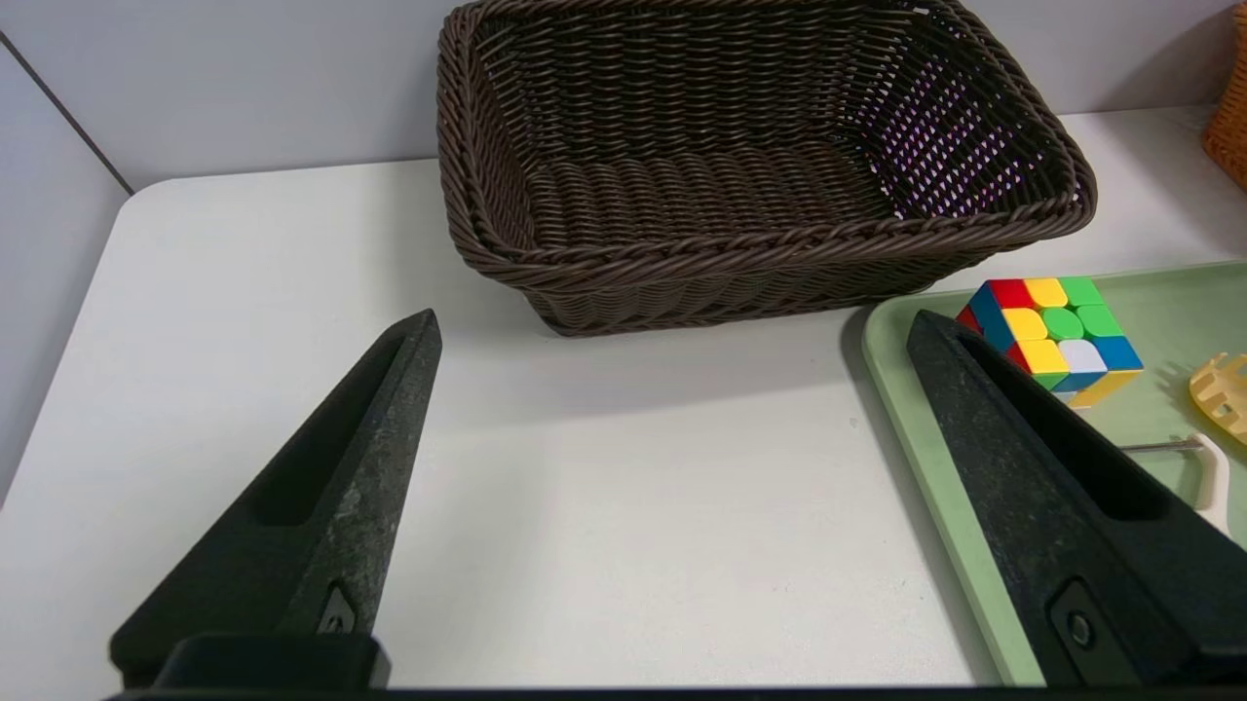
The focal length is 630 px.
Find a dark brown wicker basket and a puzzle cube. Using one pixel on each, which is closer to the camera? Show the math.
Dark brown wicker basket: pixel (729, 159), depth ≈ 42.2 cm
Puzzle cube: pixel (1040, 317), depth ≈ 29.7 cm
Depths: 29.7 < 42.2
Closer: puzzle cube
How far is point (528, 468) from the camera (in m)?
0.308
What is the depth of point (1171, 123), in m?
0.477
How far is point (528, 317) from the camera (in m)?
0.358
